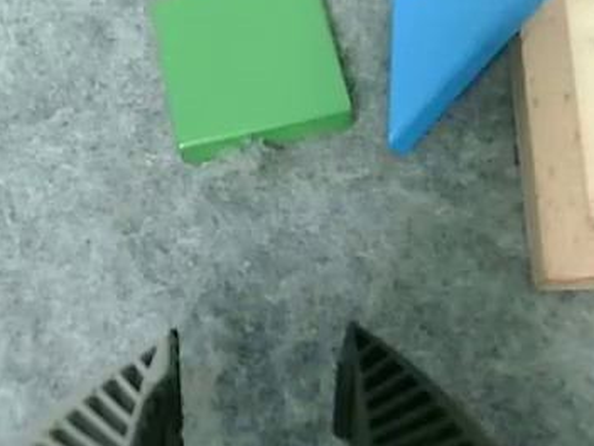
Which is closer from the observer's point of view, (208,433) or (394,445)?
(394,445)

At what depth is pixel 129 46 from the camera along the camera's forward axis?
169 mm

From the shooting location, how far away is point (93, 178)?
16.2cm

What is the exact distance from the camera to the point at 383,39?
0.165 m

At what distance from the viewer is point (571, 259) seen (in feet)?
0.471

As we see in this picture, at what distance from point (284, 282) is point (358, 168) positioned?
2.8 centimetres

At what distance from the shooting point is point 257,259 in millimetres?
155

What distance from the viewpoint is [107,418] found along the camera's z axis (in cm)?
10.7

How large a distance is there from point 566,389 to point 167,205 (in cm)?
8.7

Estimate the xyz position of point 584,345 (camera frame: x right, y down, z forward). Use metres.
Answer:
(0.055, 0.024, 0.148)

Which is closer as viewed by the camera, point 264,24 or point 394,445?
point 394,445

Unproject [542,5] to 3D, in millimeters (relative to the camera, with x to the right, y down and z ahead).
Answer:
(49, -43, 158)

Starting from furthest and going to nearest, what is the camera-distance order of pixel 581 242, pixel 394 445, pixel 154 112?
pixel 154 112 → pixel 581 242 → pixel 394 445

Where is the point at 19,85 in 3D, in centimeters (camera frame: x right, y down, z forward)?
(-6.1, -3.0, 16.8)

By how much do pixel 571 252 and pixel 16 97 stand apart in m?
0.120

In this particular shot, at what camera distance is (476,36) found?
14.8 centimetres

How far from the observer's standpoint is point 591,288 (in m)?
0.150

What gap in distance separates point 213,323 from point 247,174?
32 mm

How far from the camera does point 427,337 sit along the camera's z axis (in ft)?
0.491

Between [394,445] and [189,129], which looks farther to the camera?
[189,129]

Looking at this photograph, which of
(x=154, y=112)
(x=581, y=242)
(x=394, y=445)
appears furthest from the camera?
(x=154, y=112)

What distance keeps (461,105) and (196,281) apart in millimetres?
66

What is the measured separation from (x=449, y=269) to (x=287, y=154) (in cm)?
4.1
